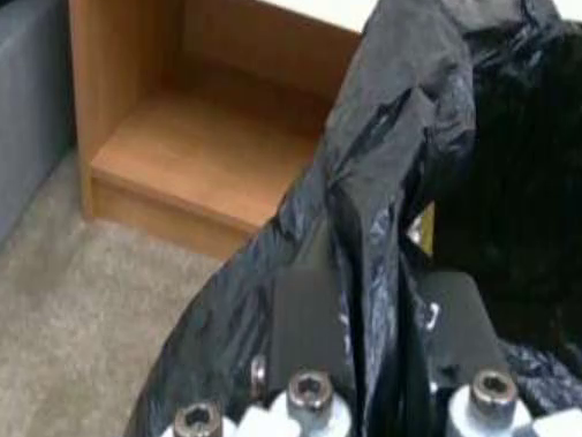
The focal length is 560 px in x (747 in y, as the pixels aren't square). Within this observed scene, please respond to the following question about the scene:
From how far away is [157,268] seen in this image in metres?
0.706

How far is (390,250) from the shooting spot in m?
0.116

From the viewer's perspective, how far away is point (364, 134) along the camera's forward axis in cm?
14.0

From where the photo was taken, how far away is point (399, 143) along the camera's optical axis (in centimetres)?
13.5

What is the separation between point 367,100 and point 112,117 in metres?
0.658

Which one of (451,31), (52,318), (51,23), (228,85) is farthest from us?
(228,85)

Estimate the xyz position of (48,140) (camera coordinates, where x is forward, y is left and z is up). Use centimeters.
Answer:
(75.8, 31.9, 7.7)

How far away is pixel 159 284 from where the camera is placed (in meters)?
0.690

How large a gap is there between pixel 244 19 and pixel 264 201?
29.6 cm

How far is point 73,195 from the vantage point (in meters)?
0.768

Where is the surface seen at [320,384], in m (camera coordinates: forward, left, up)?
(0.092, -0.005, -0.021)

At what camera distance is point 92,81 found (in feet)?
2.224

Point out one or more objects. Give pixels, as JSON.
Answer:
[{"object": "black bag", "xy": [499, 195]}]

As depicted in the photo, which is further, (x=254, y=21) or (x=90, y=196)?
(x=254, y=21)

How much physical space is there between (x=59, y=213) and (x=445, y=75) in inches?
27.14

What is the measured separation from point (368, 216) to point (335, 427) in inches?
1.61

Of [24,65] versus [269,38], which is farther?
[269,38]

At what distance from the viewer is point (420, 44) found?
0.153 meters
